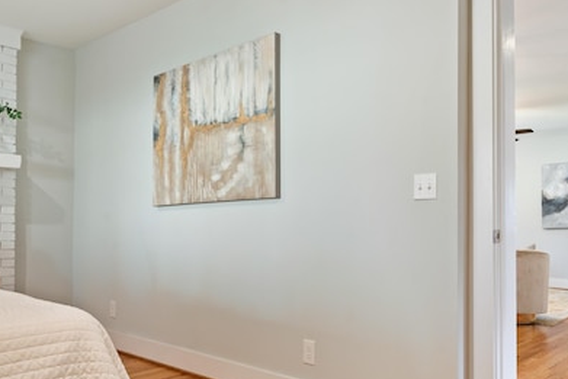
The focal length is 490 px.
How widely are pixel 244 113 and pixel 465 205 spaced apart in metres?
1.39

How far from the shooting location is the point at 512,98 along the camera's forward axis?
6.75ft

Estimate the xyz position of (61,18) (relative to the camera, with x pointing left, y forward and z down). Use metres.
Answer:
(1.56, 3.77, -1.20)

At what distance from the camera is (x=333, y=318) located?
238 centimetres

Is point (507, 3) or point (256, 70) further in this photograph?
point (256, 70)

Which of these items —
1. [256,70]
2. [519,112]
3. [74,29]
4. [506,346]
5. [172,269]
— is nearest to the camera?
[506,346]

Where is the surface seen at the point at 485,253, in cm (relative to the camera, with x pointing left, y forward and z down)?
(-82, 194, 26)

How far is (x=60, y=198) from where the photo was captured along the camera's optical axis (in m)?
4.25

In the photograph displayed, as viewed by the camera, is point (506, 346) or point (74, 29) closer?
point (506, 346)

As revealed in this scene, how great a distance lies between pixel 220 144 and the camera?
119 inches

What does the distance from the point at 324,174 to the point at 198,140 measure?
40.5 inches

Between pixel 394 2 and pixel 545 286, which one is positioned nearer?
pixel 394 2

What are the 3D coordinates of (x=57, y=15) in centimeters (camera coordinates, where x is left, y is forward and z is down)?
(157, 372, -120)

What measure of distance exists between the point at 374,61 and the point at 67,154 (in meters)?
3.00

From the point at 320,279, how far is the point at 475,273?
79 centimetres

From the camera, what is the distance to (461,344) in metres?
1.92

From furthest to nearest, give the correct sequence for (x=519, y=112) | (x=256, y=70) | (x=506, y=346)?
(x=519, y=112), (x=256, y=70), (x=506, y=346)

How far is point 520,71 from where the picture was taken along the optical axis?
4766 mm

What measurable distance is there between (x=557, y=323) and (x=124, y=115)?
168 inches

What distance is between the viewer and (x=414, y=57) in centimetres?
216

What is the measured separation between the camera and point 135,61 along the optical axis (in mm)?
3794

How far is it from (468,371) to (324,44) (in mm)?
1683

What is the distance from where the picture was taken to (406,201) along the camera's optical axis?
2.14 meters
